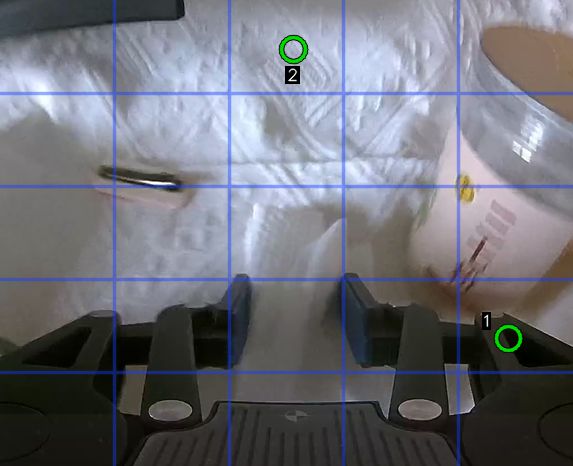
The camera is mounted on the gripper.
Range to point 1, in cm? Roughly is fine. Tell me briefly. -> About 8 centimetres from the camera.
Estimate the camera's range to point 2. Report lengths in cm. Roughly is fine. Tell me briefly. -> I'd say 22 centimetres.
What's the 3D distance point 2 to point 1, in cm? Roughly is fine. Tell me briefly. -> That's roughly 19 centimetres.
